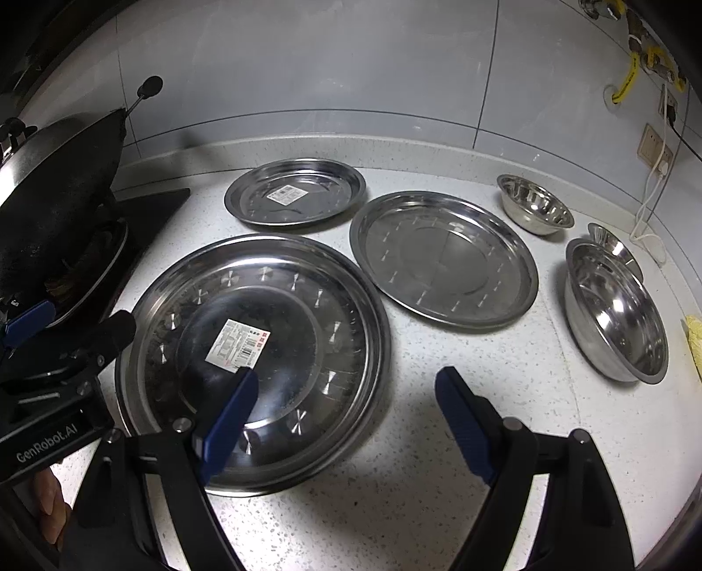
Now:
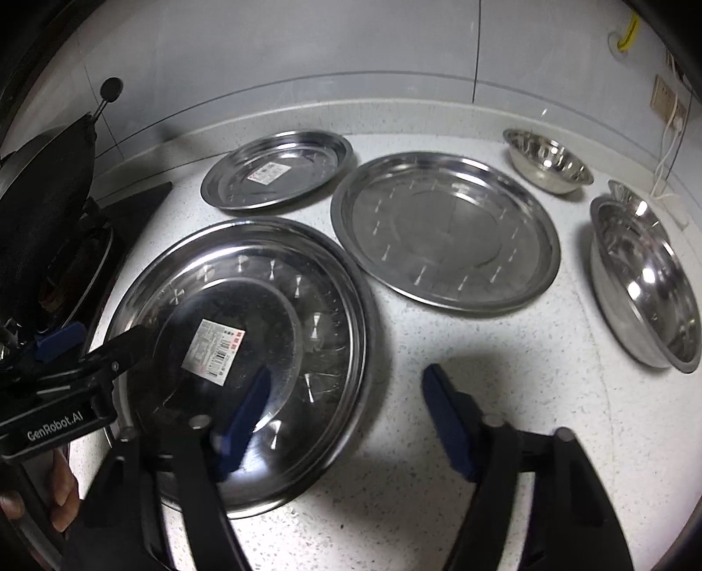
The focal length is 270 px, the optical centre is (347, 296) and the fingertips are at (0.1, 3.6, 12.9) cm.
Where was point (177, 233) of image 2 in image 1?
[198, 238]
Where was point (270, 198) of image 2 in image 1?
[289, 218]
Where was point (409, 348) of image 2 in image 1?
[411, 354]
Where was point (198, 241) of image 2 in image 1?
[224, 249]
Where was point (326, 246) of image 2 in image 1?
[346, 266]
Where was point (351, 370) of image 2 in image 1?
[367, 369]
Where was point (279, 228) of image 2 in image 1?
[302, 246]
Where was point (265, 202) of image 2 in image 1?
[286, 221]
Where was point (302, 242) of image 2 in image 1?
[323, 261]
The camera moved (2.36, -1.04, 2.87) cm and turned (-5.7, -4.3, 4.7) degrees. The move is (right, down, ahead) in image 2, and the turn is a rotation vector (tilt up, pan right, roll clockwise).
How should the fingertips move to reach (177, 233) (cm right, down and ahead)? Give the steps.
Match in image 1: (198, 238)
Lens distortion: too large to triangulate
Estimated depth ~ 19.8 cm
Right of the camera ~ -15.0 cm
Down from the camera ~ -5.5 cm
From the fingertips = (right, down, depth) - fingertips = (-15.0, -5.5, 19.8) - (0.1, 3.6, 12.9) = (-15.1, -9.1, 6.9) cm
Is that point where the fingertips would close? no
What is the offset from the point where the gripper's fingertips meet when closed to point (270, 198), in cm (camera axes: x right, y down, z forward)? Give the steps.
Match in image 1: (289, 218)
Lens distortion: too large to triangulate
Estimated depth ~ 20.2 cm
Right of the camera ~ -6.3 cm
Down from the camera ~ -7.9 cm
From the fingertips = (right, down, depth) - fingertips = (-6.3, -7.9, 20.2) - (0.1, 3.6, 12.9) = (-6.4, -11.5, 7.3) cm
Is that point where the fingertips would close? no
